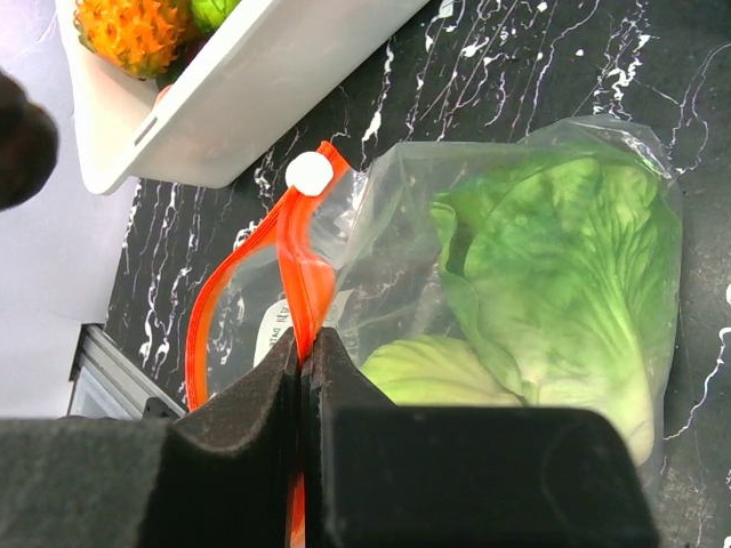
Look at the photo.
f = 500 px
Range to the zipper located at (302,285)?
5.7 inches

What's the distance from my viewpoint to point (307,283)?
5.7 inches

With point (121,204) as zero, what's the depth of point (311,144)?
-7.9 inches

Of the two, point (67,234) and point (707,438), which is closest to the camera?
point (707,438)

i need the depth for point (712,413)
11.1 inches

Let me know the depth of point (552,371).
9.8 inches

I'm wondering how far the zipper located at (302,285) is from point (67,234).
25.6 inches

